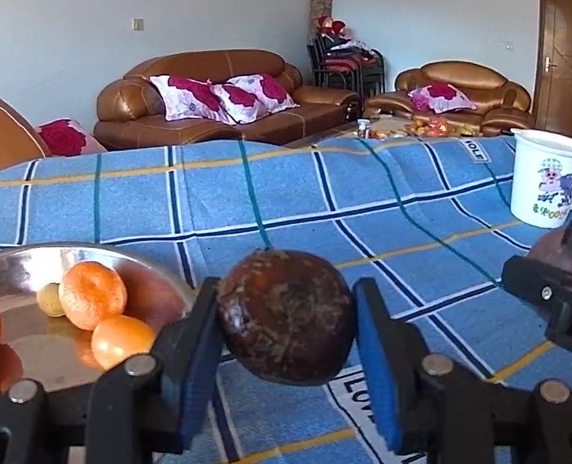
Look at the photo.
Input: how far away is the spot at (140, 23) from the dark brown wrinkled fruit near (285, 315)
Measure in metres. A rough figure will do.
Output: 3.04 m
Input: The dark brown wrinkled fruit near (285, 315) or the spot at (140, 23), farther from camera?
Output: the spot at (140, 23)
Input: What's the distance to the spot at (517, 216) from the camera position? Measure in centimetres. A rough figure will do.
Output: 42 cm
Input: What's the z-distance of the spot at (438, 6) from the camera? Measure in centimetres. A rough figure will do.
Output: 355 cm
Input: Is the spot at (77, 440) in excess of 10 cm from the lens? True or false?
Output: false
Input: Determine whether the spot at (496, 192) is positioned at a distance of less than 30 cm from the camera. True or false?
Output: false
